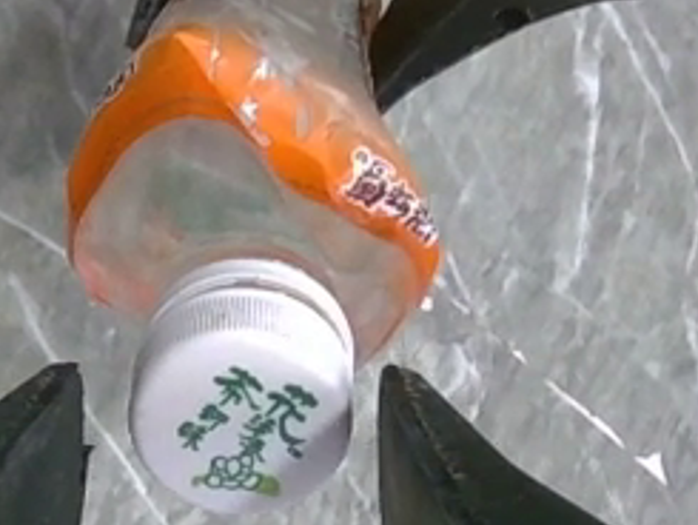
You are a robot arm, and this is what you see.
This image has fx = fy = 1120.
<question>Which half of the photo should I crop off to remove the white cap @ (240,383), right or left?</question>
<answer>left</answer>
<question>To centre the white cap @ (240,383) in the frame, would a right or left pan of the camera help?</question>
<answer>left</answer>
